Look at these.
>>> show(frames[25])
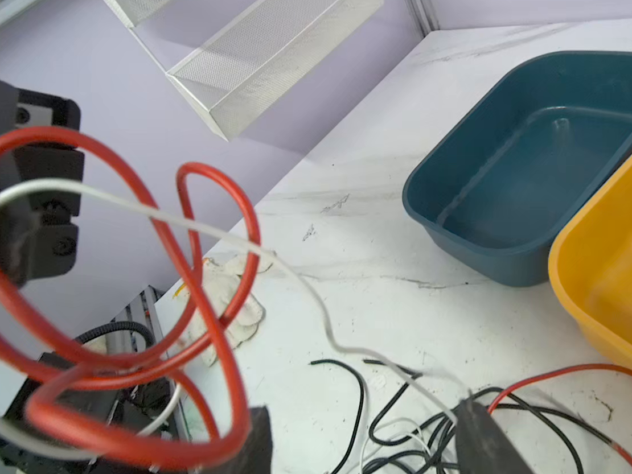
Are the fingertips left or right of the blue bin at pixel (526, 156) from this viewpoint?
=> left
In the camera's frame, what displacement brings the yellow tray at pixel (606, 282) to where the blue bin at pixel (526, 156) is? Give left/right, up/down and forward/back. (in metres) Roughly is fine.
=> left 0.00 m, up 0.11 m, forward 0.13 m
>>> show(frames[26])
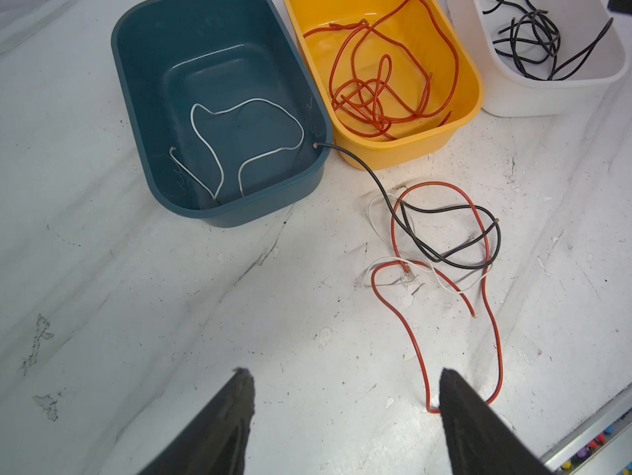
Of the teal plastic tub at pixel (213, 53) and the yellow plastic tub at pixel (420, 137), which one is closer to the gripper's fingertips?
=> the yellow plastic tub
